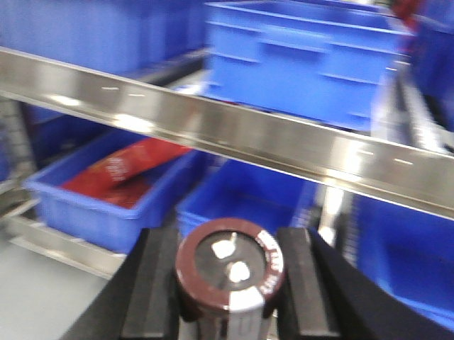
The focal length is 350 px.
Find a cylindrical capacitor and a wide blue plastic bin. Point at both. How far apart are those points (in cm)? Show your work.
Cylindrical capacitor: pixel (229, 265), depth: about 9.8 cm
Wide blue plastic bin: pixel (313, 60), depth: about 56.4 cm
Offset in the image plane: about 23.1 cm
Depth offset = 56.4 - 9.8 = 46.6 cm
Straight-line distance = sqrt(offset in the image plane^2 + depth offset^2) = sqrt(23.1^2 + 46.6^2) = 52.0 cm
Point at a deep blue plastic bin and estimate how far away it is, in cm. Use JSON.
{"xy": [406, 254], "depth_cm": 111.2}
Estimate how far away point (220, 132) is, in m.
0.594
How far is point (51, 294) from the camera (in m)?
1.236
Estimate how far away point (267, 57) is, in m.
0.583
